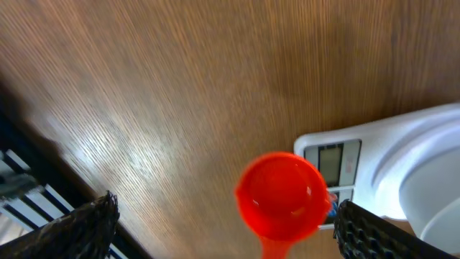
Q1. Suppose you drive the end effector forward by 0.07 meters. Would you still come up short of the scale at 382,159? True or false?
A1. true

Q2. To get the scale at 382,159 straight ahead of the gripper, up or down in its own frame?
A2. down

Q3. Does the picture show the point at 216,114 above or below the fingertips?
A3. above

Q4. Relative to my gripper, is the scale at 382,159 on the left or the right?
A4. right

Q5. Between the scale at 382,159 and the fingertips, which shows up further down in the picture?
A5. the fingertips

